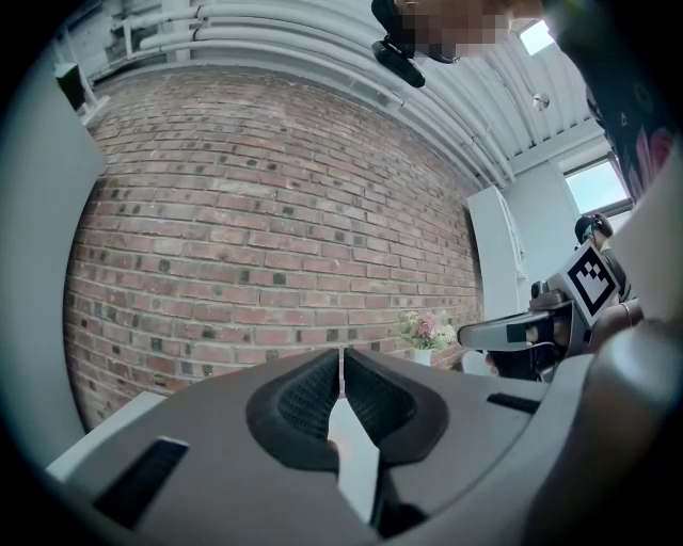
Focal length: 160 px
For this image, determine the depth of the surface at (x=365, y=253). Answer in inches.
25.5 in.
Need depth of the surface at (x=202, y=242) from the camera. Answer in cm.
Looks like 41.2 cm.
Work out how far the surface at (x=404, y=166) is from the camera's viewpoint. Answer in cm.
92.9 cm.
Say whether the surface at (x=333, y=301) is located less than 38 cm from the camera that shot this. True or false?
False
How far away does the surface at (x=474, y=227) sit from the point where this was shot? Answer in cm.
Its depth is about 112.5 cm.
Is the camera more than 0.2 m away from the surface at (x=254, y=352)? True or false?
True
